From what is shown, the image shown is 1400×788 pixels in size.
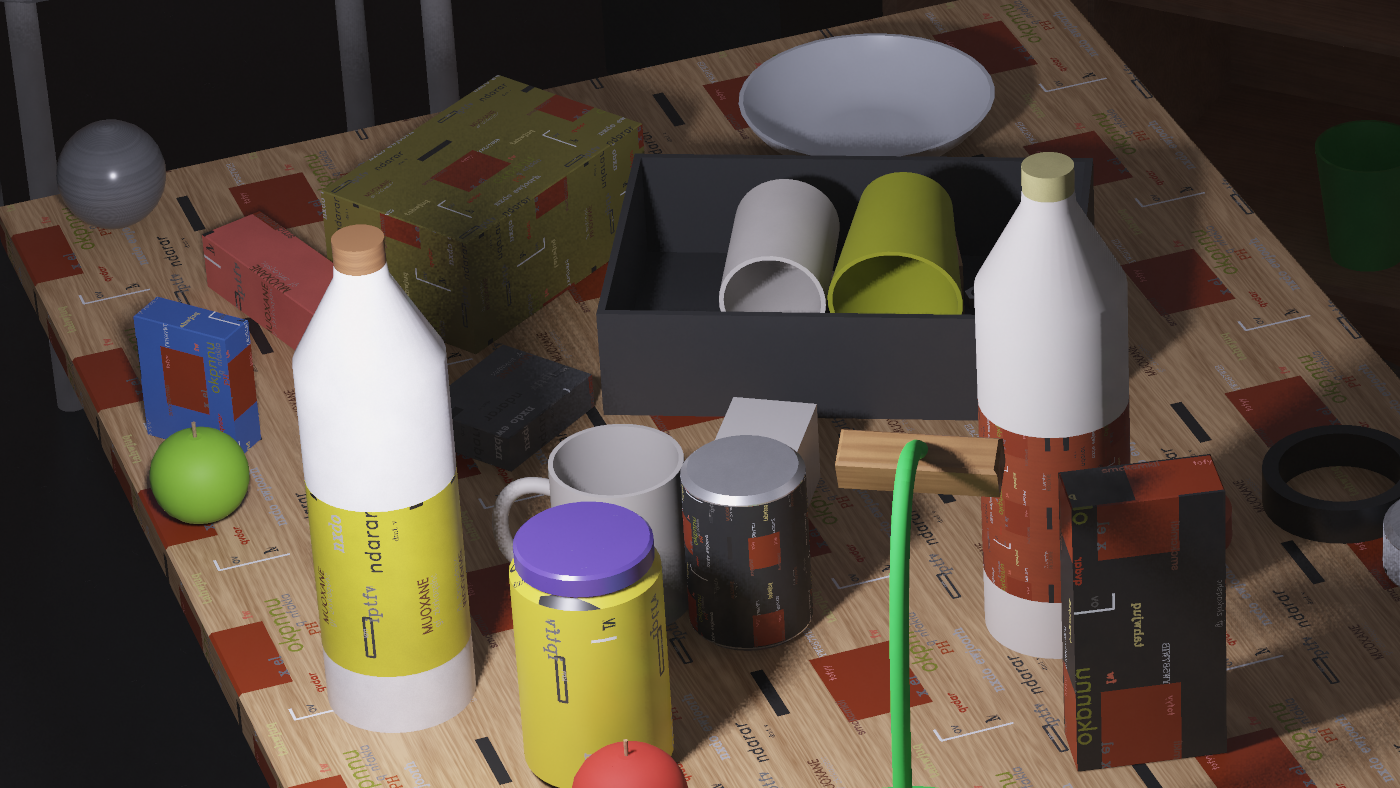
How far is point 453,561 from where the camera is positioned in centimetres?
338.6

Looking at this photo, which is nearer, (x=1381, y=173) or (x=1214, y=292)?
(x=1214, y=292)

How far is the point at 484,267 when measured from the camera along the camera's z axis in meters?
3.75

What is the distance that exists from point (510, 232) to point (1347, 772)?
2.371 ft

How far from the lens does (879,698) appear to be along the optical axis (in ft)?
11.24

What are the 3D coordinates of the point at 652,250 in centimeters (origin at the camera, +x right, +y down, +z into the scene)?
(-3.1, -9.5, 386.3)

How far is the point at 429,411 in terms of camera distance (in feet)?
10.90

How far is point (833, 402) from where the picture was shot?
3678 millimetres

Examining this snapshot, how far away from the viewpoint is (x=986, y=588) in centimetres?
346.4

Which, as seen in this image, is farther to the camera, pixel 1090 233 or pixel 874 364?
pixel 874 364

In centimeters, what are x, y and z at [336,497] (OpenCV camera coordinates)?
(-20.8, 5.9, 334.1)

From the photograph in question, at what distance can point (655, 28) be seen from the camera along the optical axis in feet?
18.76

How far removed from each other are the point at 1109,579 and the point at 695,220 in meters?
0.65

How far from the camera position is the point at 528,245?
12.407 feet

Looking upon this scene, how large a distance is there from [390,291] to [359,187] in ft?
1.64

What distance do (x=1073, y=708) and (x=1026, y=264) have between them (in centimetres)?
25.5

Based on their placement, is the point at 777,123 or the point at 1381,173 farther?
the point at 1381,173

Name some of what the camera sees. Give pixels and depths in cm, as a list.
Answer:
- jar [588,636]: 329.3 cm
- bottle [383,499]: 333.4 cm
